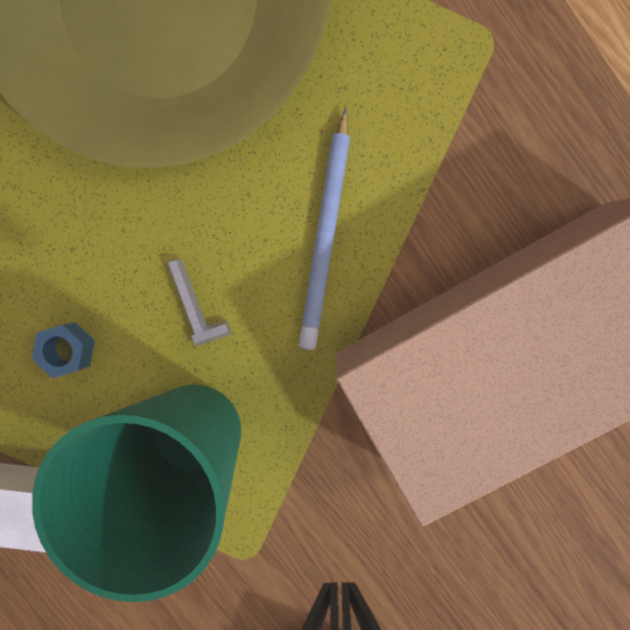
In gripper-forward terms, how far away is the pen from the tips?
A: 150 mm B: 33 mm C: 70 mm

A

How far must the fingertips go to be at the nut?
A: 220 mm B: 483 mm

A

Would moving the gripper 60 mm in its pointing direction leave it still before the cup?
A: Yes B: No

A

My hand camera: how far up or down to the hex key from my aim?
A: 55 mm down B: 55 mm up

B

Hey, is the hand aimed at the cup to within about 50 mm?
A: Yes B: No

B

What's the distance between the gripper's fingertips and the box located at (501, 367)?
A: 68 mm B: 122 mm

B

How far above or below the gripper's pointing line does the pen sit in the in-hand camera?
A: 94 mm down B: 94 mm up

B

